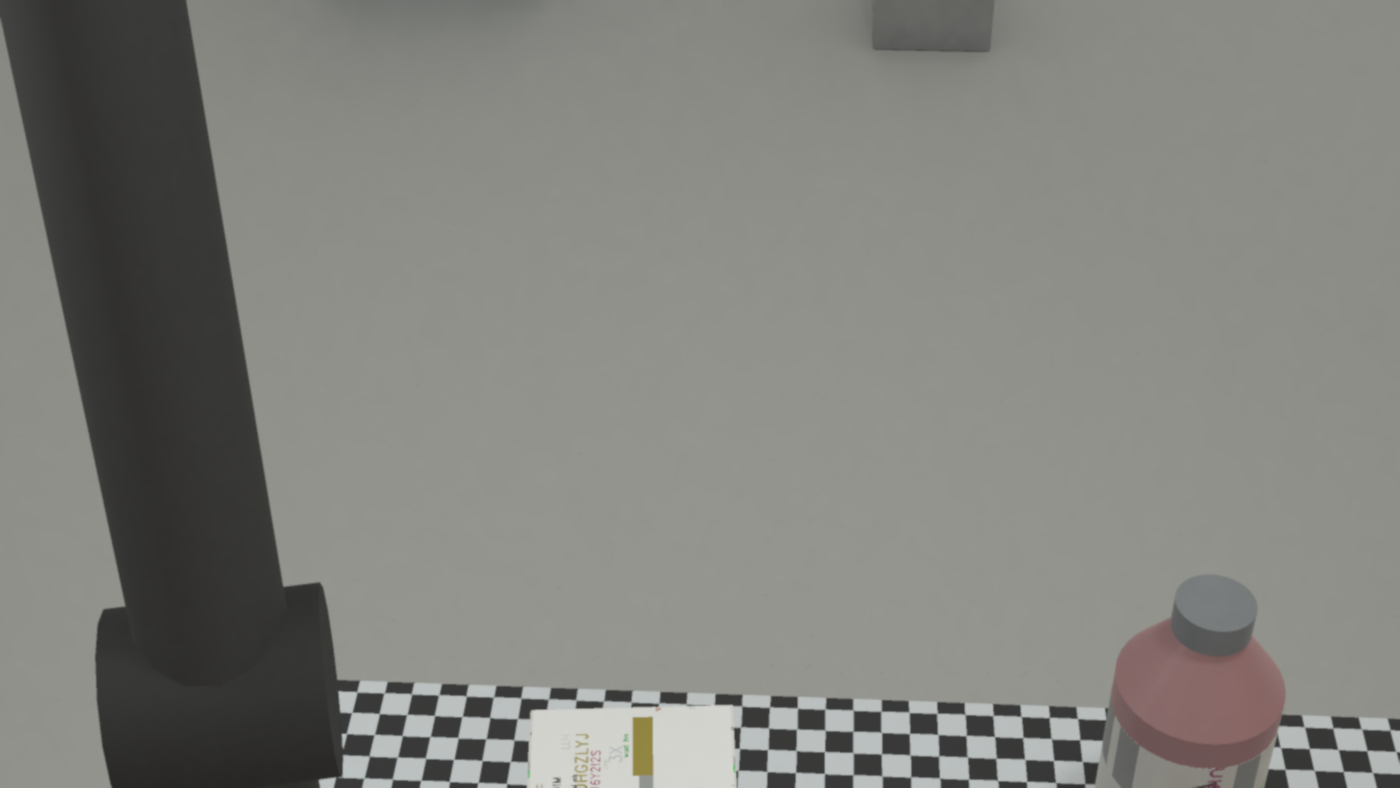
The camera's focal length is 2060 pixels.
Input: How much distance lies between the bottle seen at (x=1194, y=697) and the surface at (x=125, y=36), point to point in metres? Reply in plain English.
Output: approx 0.450m
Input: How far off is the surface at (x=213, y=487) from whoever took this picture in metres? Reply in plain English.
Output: Maybe 0.616m.
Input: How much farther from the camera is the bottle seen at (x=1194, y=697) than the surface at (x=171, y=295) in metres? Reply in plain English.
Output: 0.180m more distance.
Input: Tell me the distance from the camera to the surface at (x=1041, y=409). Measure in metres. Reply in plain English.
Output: I'd estimate 2.108m.
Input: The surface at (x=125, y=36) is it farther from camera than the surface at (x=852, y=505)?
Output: No
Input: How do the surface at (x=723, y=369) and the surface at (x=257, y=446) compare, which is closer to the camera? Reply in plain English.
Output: Going with the surface at (x=257, y=446).
